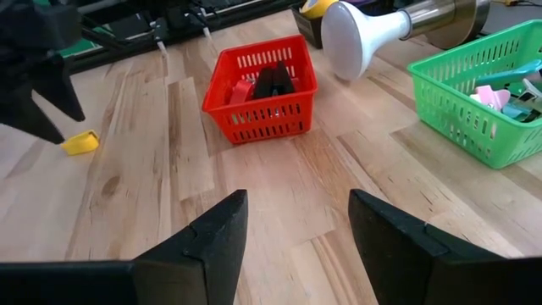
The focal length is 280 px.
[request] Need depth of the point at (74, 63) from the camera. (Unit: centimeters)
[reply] 63.6 cm or so.
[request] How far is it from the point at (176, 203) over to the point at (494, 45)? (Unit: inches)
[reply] Around 13.8 in.
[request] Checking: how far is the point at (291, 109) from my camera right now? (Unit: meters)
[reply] It's about 0.276 m away.
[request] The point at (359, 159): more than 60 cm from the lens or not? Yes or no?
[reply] no
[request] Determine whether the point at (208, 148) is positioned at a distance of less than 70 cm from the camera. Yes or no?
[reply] yes
